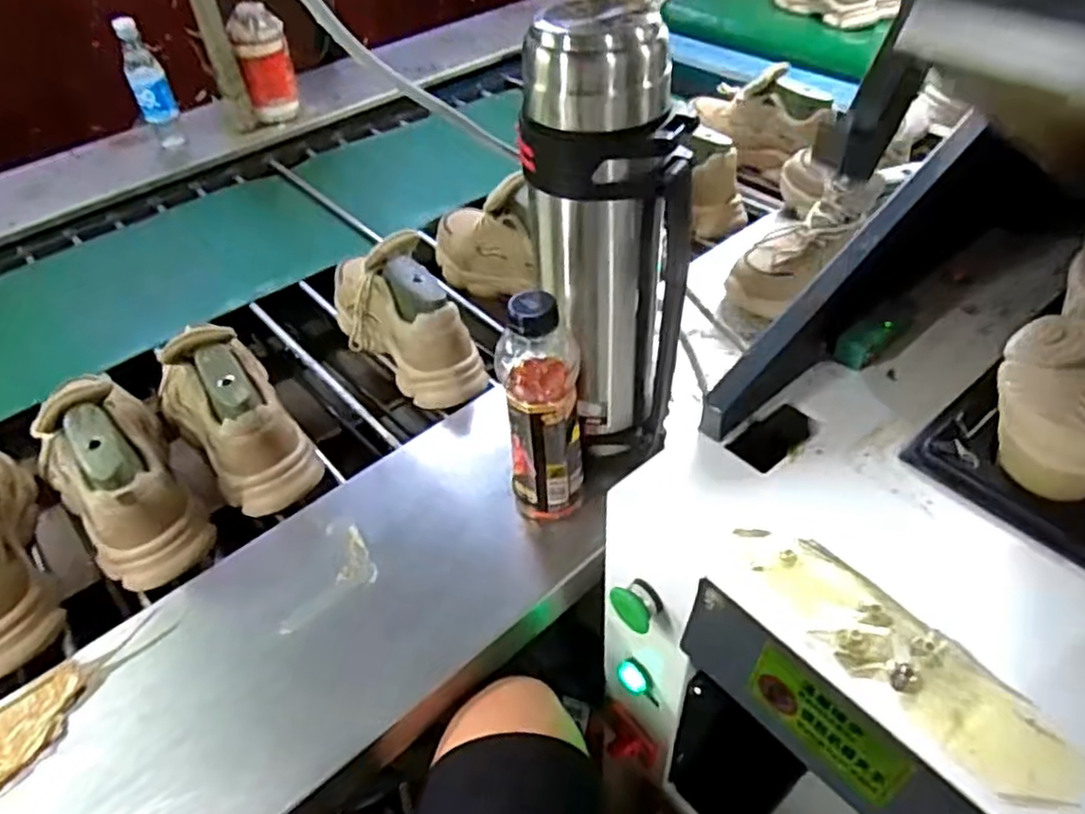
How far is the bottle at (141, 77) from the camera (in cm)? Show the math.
Opposite edges: (119, 16), (166, 123)
Real size across the line of sight ≈ 20.7 cm
Size in pixels = √((166 − 119)² + (123 − 16)²) = 117 px
Focal length ≈ 720 px
Distance from the camera = focal length × real size / size in pixels = 720 × 20.7 / 117 = 127.4 cm
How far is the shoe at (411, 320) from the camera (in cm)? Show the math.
Opposite edges: (373, 246), (461, 405)
Real size across the line of sight ≈ 22.1 cm
Size in pixels = √((461 − 373)² + (405 − 246)²) = 182 px
Distance from the camera = focal length × real size / size in pixels = 720 × 22.1 / 182 = 87.4 cm
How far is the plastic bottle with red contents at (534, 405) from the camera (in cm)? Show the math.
Opposite edges: (533, 289), (544, 519)
Real size across the line of sight ≈ 20.1 cm
Size in pixels = √((544 − 533)² + (519 − 289)²) = 230 px
Distance from the camera = focal length × real size / size in pixels = 720 × 20.1 / 230 = 62.9 cm
